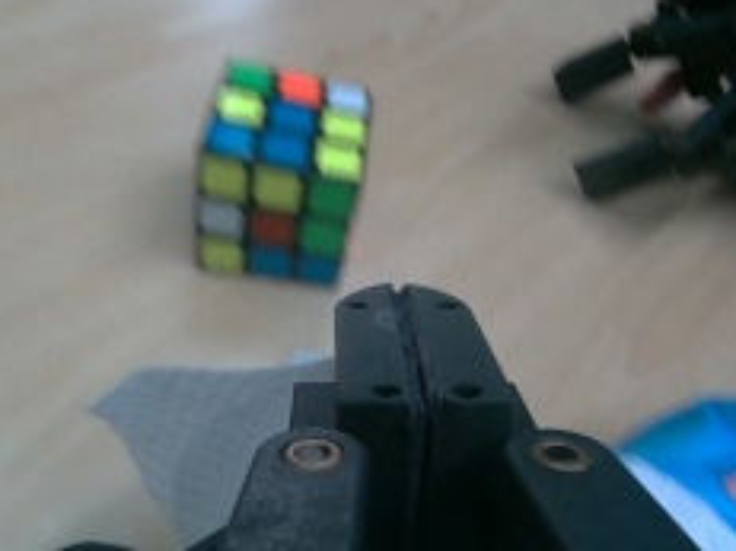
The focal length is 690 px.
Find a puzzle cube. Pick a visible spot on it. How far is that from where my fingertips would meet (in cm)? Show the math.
Where the fingertips would meet: pixel (390, 368), depth: about 11.4 cm
Puzzle cube: pixel (288, 132), depth: about 23.9 cm
Ahead = object depth - fingertip depth = 23.9 - 11.4 = 12.5 cm
Right of the fingertips: about -2.5 cm
Down from the fingertips: about -7.3 cm
Straight-line distance = sqrt(ahead^2 + right^2 + down^2) = sqrt(12.5^2 + (-2.5)^2 + (-7.3)^2) = 14.7 cm
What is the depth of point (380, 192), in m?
0.32
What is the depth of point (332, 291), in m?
0.28
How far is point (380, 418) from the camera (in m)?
0.08
